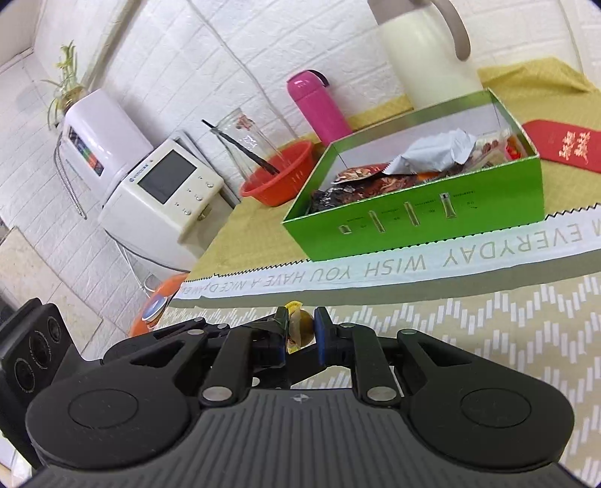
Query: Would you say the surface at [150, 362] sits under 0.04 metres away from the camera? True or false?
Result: false
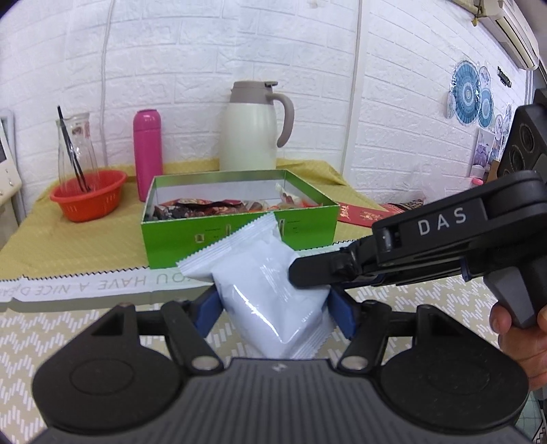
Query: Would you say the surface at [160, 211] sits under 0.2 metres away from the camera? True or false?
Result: false
